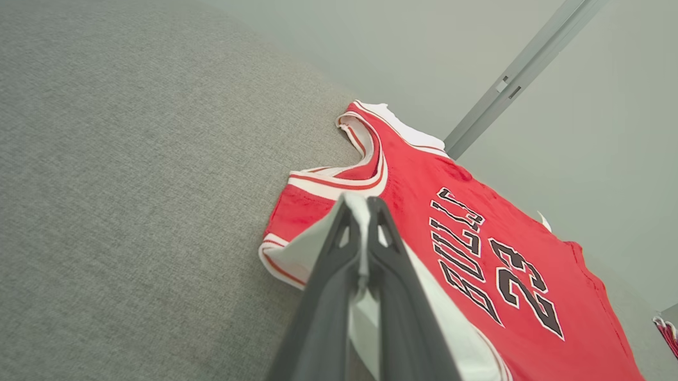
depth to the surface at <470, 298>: 25.2 cm
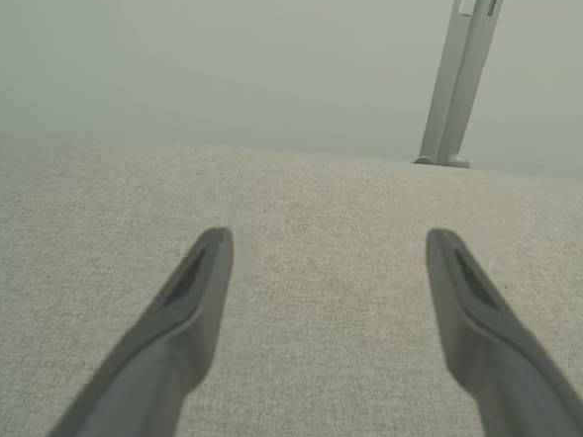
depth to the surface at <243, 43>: 71.0 cm
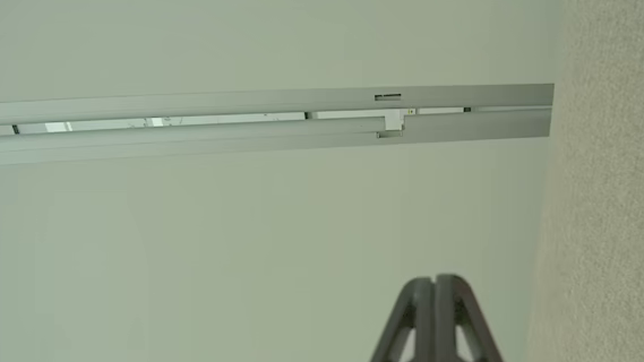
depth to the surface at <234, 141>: 77.9 cm
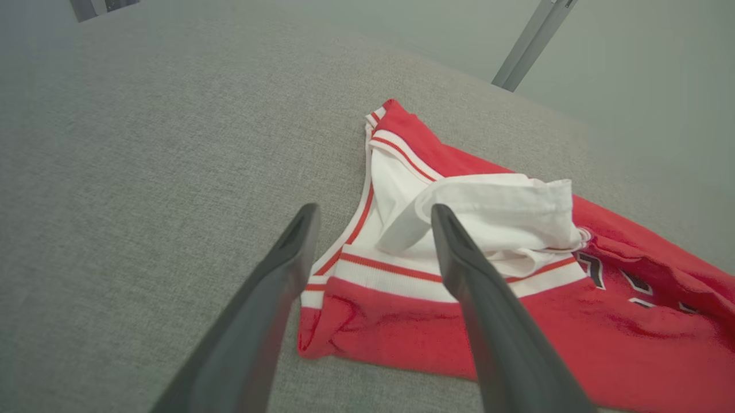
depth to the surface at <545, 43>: 64.2 cm
